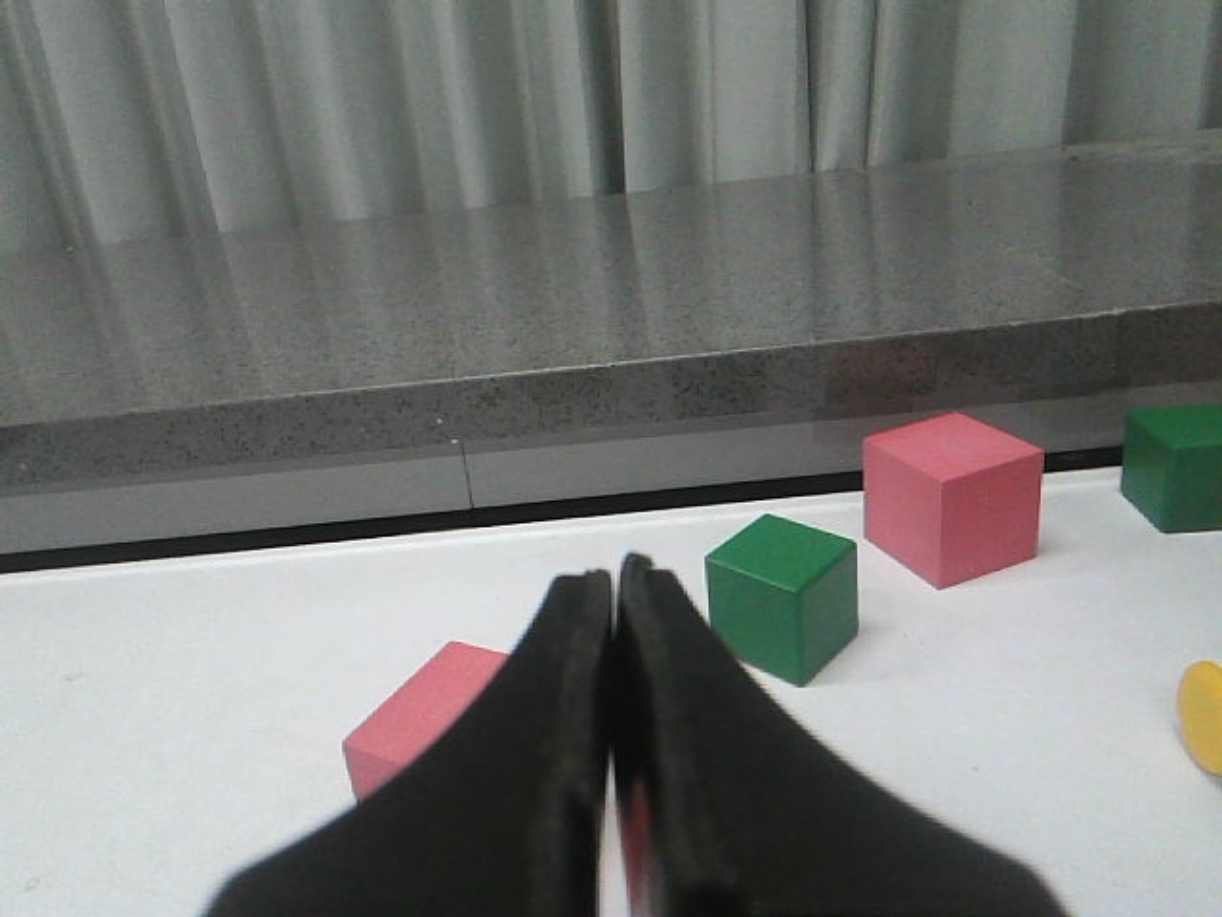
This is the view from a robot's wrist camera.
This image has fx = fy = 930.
Does the green cube seen at (783, 577) measure over 3cm across? Answer in JSON.
Answer: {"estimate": true}
hey, quick one: which side does the pink cube seen at (951, 482) need to scoot toward to be centred horizontally in the picture? Answer in JSON.
Answer: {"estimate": "left"}
For the green cube seen at (783, 577) to reach the location of the pink cube seen at (951, 482), what distances along the camera's left/right, up/down and forward/back are needed? [centimeters] Use signs: + is right and down and forward. Answer in JSON.
Answer: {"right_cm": 9, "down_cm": -4, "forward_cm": 4}
